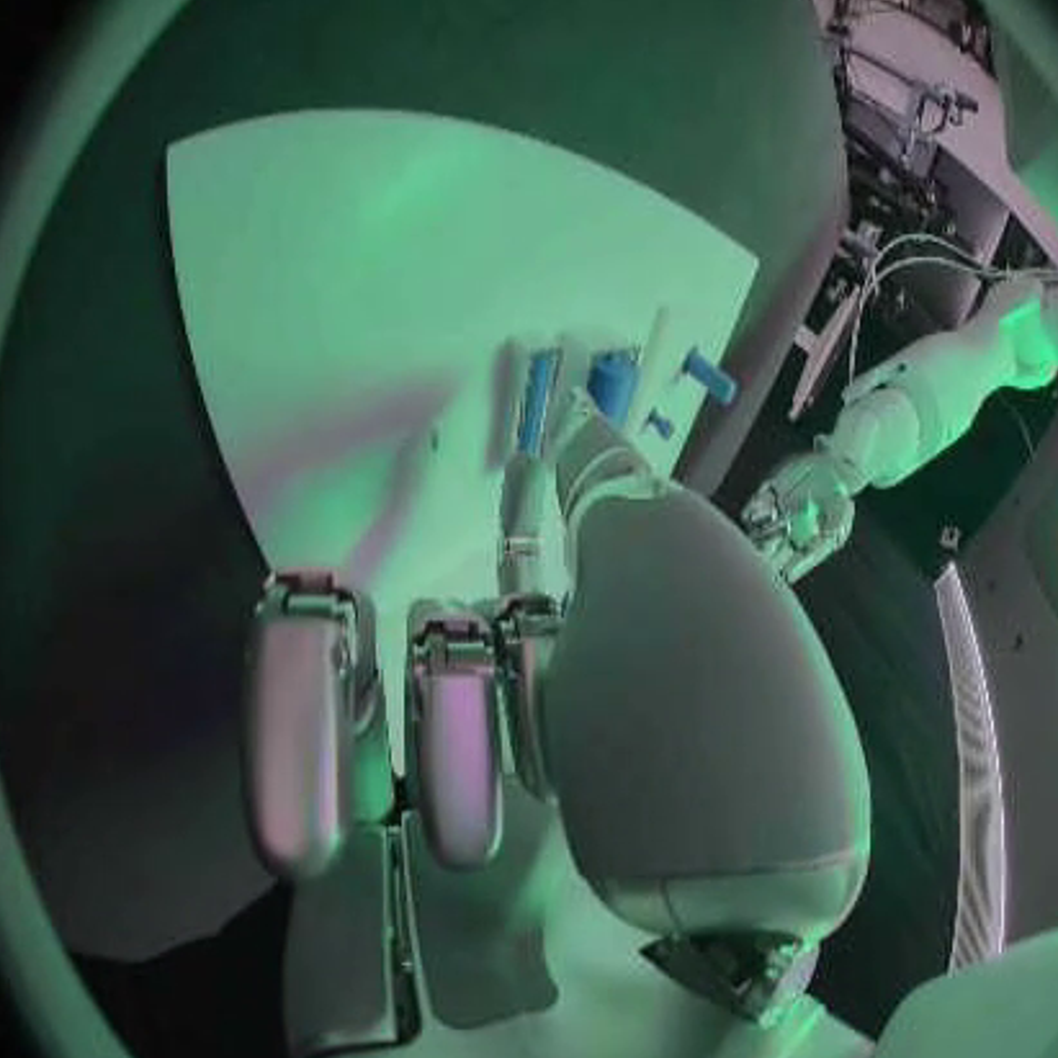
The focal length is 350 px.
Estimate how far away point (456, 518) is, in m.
0.17
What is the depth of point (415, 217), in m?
0.08
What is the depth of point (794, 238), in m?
0.30
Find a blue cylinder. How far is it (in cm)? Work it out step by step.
Pixel: (613, 374)
Edge pixels: (588, 380), (633, 391)
Size in the image = √((633 − 588)² + (391 − 380)²) = 46 px
Actual size ≈ 2.3 cm
Depth = focal length × actual size ÷ size in the image = 350 × 2.3 ÷ 46 = 17.5 cm
